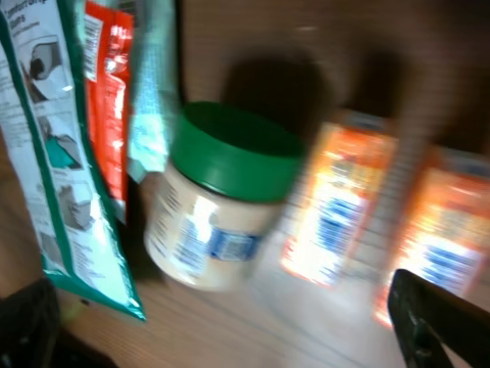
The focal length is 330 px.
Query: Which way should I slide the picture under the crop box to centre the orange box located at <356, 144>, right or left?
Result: left
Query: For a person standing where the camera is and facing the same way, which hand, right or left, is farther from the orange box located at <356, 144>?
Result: left
